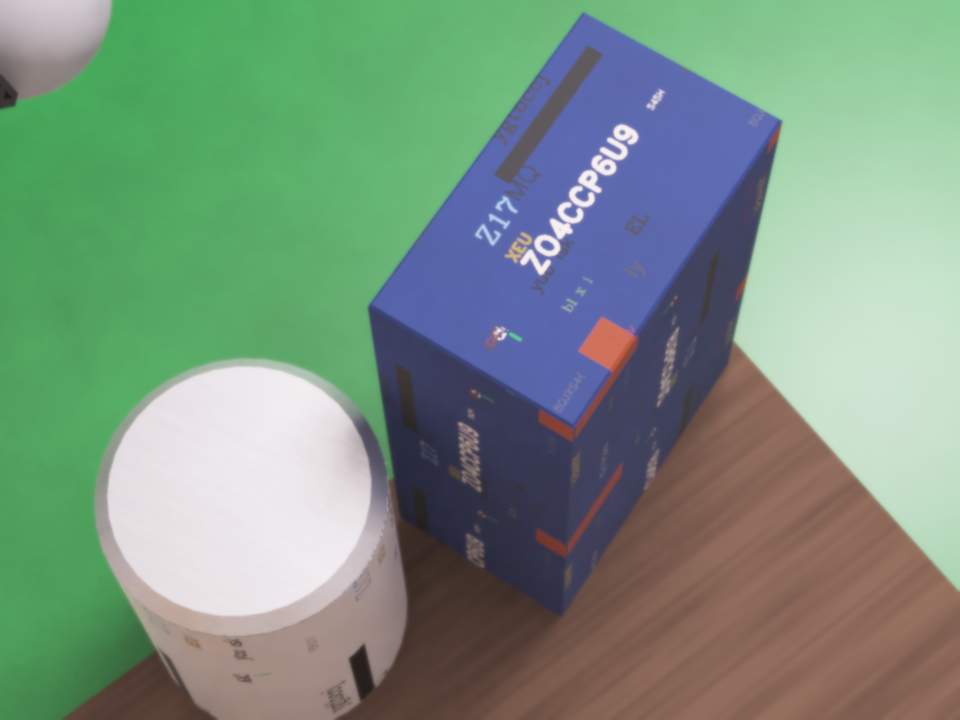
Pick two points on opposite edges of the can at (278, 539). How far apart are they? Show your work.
Actual size ≈ 7.2 cm
Opposite edges: (111, 566), (394, 521)
Size in the image = sqrt((394 - 111)^2 + (566 - 521)^2) = 287 px
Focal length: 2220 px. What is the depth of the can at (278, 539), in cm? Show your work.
Distance = focal length * actual size / size in the image = 2220 * 7.2 / 287 = 55.7 cm
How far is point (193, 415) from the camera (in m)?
0.562
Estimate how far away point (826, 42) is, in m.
0.729
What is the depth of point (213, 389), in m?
0.565
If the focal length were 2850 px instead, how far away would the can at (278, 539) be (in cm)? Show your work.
Distance = focal length * actual size / size in the image = 2850 * 7.2 / 287 = 71.5 cm
